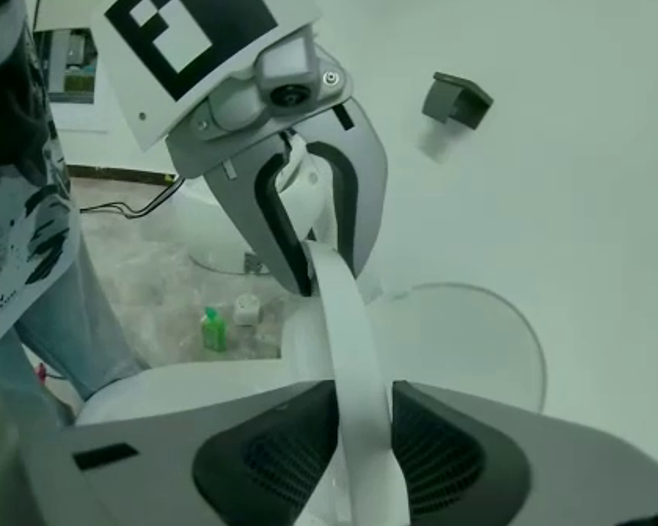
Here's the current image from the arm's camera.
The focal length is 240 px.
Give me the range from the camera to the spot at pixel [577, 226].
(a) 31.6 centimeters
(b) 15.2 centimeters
(a) 31.6 centimeters
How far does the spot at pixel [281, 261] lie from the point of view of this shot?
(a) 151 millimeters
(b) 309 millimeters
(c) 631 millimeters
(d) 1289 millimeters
(a) 151 millimeters
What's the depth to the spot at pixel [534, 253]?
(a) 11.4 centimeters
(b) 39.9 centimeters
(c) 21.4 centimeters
(b) 39.9 centimeters
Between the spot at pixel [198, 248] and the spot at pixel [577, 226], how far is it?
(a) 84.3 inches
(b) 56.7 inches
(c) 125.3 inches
(b) 56.7 inches
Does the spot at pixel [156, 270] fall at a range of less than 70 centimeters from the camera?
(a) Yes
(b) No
(b) No
